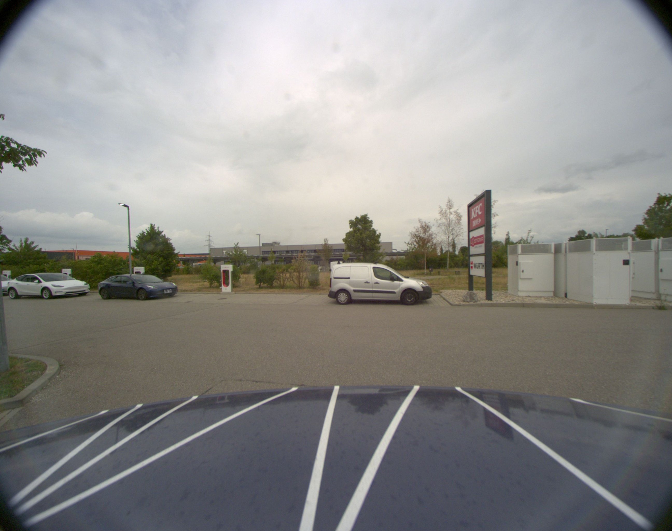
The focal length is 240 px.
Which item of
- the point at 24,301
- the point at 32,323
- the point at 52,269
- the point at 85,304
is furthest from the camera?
the point at 52,269

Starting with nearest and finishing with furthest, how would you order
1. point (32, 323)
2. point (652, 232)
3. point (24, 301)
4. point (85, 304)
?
point (32, 323)
point (85, 304)
point (24, 301)
point (652, 232)

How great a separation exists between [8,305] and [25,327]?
365 inches

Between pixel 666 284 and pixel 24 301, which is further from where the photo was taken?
pixel 24 301

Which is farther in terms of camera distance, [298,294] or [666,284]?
[298,294]

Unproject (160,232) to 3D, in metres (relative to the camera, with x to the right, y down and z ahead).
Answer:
(-17.48, -3.49, 23.26)

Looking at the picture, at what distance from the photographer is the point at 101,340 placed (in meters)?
5.84

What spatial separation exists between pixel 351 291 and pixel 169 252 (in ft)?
70.2

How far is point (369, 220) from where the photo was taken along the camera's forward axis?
63.8ft

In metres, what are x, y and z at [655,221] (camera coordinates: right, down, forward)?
(22.61, -3.34, 16.77)

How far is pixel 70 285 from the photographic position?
605 inches

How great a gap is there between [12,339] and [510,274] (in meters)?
17.1

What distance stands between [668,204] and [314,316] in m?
25.7

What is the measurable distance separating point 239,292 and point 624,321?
56.0ft

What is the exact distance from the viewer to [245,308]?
10.4 metres

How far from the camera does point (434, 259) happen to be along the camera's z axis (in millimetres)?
33384

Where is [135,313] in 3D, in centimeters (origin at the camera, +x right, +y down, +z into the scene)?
(-818, 184, 957)

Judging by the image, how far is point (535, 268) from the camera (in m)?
9.85

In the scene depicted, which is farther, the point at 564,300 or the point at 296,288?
the point at 296,288

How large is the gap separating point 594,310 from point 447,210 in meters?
23.1

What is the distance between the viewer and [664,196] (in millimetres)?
16365

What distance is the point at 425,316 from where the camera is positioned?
8.01m

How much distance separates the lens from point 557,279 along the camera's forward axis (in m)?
9.86
